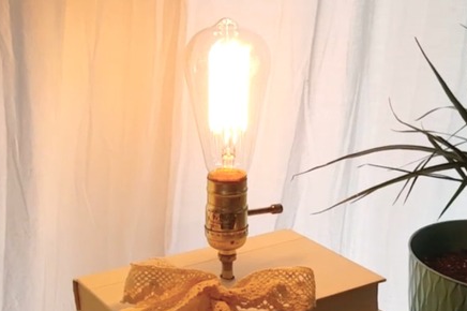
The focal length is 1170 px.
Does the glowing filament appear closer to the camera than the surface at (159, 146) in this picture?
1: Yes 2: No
1
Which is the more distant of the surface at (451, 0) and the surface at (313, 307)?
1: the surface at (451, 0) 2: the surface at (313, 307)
1
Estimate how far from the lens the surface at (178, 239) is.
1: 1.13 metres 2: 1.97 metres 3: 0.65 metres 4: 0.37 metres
1
